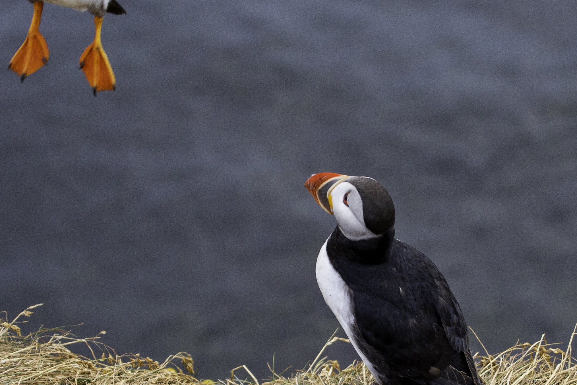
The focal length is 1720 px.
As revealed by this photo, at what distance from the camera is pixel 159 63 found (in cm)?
1402

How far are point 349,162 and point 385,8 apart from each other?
2495 mm

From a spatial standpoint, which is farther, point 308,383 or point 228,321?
point 228,321

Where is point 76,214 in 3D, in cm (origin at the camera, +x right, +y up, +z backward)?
(-153, -16, -1239)

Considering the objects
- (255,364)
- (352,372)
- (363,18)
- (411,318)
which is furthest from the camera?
(363,18)

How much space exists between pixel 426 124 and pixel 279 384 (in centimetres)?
580

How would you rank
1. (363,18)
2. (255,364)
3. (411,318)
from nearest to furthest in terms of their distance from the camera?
(411,318)
(255,364)
(363,18)

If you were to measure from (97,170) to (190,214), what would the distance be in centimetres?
90

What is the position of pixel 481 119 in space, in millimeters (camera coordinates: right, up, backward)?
(1462, 553, -13063)

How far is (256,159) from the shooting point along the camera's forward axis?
12.8m

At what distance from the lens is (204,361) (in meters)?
11.0

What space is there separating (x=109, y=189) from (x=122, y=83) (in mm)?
1405

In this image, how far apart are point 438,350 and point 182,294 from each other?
204 inches

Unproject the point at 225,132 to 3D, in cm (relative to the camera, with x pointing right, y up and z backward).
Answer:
(-48, 46, -1318)

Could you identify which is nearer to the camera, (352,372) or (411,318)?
(411,318)

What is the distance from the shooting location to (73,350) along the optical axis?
11378 millimetres

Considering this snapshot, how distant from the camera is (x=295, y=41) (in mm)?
14159

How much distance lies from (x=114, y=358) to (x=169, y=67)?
6028 millimetres

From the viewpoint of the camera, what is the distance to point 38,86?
13.8 metres

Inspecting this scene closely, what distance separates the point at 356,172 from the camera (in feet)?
40.8

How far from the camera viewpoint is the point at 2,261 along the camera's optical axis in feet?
39.3

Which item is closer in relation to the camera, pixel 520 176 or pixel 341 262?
pixel 341 262

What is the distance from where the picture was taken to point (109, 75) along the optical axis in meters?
10.1
